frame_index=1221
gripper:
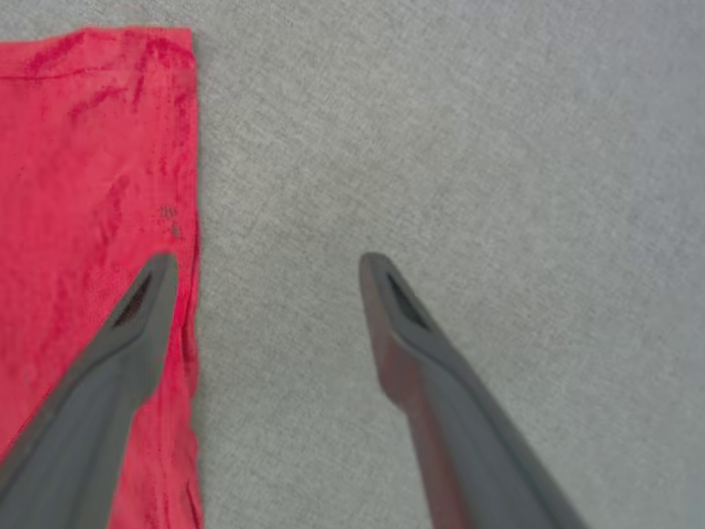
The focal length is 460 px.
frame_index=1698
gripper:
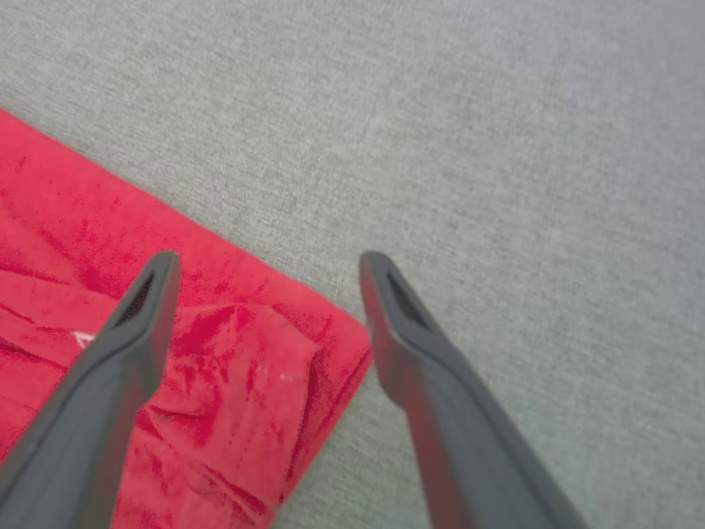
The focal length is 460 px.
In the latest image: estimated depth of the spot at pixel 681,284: 197 mm.
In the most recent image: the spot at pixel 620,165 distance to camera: 210 mm.
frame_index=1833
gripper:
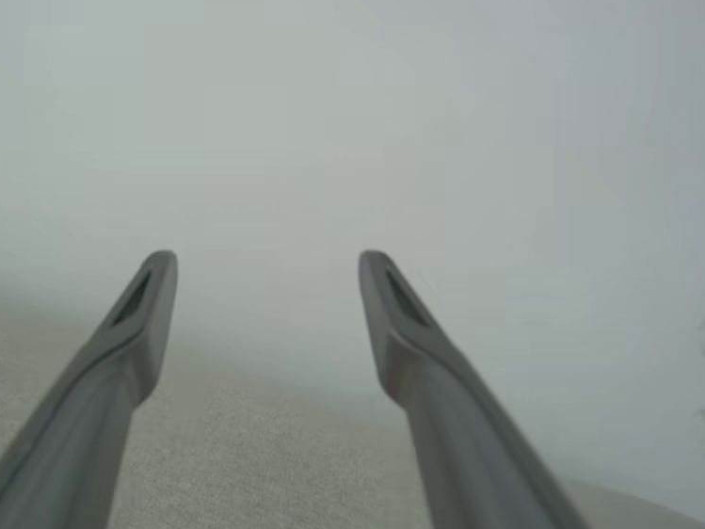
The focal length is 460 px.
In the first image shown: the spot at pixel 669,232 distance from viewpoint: 265 mm.
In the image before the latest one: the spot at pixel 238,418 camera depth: 146 mm.
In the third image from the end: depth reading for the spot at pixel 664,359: 269 mm.
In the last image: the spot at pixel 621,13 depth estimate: 463 mm.
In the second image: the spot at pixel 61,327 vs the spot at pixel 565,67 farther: The spot at pixel 565,67.
